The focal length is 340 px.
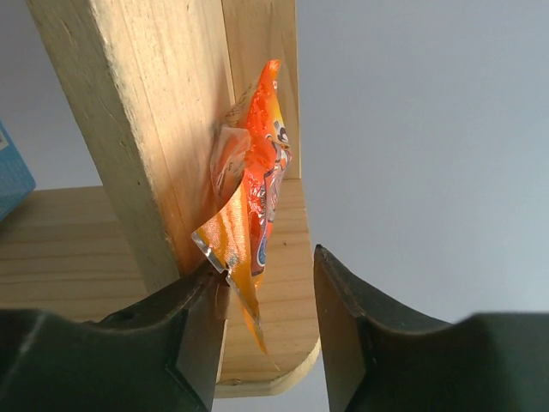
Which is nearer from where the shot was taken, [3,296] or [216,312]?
[216,312]

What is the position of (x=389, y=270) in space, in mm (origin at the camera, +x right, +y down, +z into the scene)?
(189, 100, 553)

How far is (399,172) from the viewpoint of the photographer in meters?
0.47

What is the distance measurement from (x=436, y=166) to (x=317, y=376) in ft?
1.35

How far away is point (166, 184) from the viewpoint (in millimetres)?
108

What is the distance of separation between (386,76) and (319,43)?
0.305ft

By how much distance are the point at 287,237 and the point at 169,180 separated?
14.4 centimetres

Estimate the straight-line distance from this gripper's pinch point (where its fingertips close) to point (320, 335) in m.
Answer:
0.04

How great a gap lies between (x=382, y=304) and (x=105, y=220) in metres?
0.26

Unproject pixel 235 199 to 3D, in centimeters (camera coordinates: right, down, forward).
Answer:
(-1.5, -0.4, 12.6)

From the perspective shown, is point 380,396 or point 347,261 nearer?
point 380,396

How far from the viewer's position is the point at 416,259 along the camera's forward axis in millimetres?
542

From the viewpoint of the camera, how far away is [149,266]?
0.12m

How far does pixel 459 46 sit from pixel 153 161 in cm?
42.6

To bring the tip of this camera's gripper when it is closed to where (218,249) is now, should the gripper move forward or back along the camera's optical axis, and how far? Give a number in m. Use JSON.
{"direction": "back", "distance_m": 0.032}

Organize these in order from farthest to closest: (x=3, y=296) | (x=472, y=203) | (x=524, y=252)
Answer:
(x=524, y=252)
(x=472, y=203)
(x=3, y=296)

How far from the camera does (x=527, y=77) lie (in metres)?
0.41

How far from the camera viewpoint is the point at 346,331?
0.08 m

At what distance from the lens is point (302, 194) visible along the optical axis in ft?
0.95

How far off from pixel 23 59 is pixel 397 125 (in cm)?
46.6

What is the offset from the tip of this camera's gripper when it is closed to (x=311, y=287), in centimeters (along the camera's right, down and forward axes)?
(2.4, 2.8, 5.6)

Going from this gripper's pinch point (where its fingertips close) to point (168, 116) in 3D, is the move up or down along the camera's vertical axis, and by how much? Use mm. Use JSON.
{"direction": "up", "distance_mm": 50}

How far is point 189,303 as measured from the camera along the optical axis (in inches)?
3.32

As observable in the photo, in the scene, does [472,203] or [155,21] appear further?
[472,203]

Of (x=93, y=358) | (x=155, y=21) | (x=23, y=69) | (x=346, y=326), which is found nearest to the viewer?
(x=93, y=358)

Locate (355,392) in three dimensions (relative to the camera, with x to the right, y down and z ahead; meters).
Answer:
(0.018, 0.040, 0.074)

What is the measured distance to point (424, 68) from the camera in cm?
40.6
